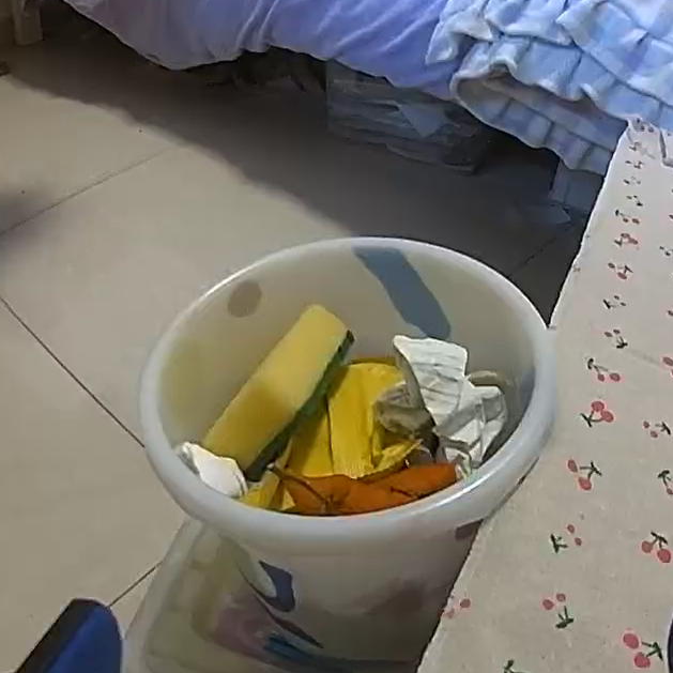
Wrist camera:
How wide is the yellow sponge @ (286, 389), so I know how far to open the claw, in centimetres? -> roughly 3.2 centimetres
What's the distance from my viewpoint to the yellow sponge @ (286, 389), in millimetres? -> The camera is 296 millimetres from the yellow sponge @ (286, 389).
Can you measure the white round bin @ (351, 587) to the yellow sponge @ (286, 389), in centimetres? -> They're about 9.3 centimetres apart.
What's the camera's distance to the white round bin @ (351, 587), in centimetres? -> It's about 28.1 centimetres away.
